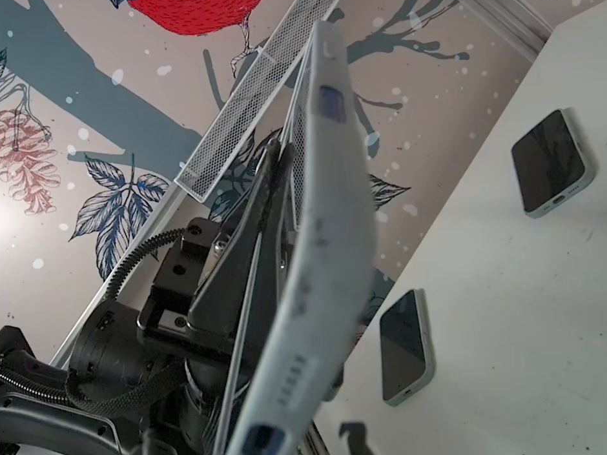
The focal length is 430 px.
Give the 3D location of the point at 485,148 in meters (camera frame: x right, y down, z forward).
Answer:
(0.272, -0.115, 0.706)

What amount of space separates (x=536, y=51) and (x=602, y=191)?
42.5 centimetres

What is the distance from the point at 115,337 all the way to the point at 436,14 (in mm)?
740

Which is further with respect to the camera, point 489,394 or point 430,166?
point 430,166

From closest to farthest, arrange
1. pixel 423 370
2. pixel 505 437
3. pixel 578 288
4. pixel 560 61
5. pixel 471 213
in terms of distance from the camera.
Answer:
pixel 505 437 < pixel 578 288 < pixel 423 370 < pixel 471 213 < pixel 560 61

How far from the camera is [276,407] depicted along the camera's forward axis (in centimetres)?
6.7

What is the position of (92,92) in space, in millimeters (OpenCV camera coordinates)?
(-344, -205, 662)

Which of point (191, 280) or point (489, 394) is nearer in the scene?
point (191, 280)

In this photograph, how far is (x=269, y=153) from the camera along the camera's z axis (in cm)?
17.4

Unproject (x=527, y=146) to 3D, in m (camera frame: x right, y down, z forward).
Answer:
(0.278, -0.098, 0.593)

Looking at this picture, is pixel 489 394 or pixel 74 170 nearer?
pixel 489 394

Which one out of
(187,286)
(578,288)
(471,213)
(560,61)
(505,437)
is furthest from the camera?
(560,61)

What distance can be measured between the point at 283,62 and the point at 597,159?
0.412m

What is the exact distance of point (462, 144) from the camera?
0.795 metres

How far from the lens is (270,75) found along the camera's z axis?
0.650 meters

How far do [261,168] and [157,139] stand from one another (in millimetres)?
570

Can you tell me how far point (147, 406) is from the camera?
0.857ft

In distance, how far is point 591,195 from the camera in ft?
1.539

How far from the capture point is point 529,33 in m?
0.774

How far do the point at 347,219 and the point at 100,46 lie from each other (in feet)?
2.420

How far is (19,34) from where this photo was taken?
0.632 metres

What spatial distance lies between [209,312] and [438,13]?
75.0 cm

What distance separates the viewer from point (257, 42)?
713mm
